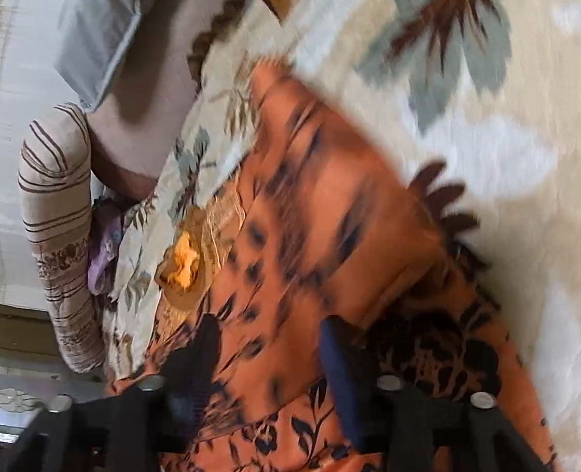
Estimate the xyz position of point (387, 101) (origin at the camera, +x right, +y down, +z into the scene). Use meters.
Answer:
(0.062, -0.084, 0.182)

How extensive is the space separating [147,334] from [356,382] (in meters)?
0.491

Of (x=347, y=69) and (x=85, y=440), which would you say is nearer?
(x=85, y=440)

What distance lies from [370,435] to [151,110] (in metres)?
0.550

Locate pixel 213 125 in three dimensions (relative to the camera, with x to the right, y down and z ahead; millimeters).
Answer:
(-99, -146, 392)

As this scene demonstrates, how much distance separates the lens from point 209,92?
15.96 inches

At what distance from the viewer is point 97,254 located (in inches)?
23.46

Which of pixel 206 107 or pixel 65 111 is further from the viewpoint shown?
pixel 65 111

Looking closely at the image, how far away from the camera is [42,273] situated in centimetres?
49.0

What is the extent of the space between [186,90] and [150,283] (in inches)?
13.05

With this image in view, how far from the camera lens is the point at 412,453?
5.2 centimetres

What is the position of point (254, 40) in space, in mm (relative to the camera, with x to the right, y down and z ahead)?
(-40, -244, 342)

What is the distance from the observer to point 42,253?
1.519ft

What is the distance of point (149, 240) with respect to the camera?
54.2 centimetres

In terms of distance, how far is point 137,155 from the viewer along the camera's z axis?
530mm

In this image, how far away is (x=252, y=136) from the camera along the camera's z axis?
0.288m

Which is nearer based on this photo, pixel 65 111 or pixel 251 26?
pixel 251 26

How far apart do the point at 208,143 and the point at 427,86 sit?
0.309 metres

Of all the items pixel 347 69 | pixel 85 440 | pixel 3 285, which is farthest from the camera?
pixel 3 285

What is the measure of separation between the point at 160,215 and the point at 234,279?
1.062 ft

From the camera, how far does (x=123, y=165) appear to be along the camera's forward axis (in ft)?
1.774

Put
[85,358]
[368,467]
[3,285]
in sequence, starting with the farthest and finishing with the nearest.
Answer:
[3,285] > [85,358] > [368,467]

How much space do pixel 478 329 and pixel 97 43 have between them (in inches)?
20.24
